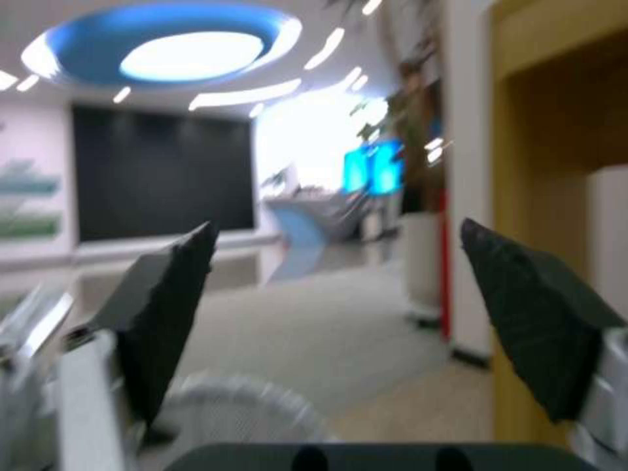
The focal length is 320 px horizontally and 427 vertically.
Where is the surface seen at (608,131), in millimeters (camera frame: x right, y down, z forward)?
(669, -178, 712)

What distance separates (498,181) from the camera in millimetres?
565

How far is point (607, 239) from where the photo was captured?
931mm

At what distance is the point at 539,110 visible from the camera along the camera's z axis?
58.3cm

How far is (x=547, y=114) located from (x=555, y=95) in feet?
0.137

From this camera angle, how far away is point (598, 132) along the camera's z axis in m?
0.710

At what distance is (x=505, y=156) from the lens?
0.557m

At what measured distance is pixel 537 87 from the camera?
577 mm

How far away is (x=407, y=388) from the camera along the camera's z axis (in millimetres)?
1053

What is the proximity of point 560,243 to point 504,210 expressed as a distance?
0.605 feet

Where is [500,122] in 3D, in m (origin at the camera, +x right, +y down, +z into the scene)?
(0.329, -0.151, 0.554)

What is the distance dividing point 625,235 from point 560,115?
1.709ft

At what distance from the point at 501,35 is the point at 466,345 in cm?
103.0

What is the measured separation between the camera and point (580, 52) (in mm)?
507

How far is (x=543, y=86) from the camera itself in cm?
58.6

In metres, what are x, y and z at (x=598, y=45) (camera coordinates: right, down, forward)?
(0.447, -0.225, 0.493)
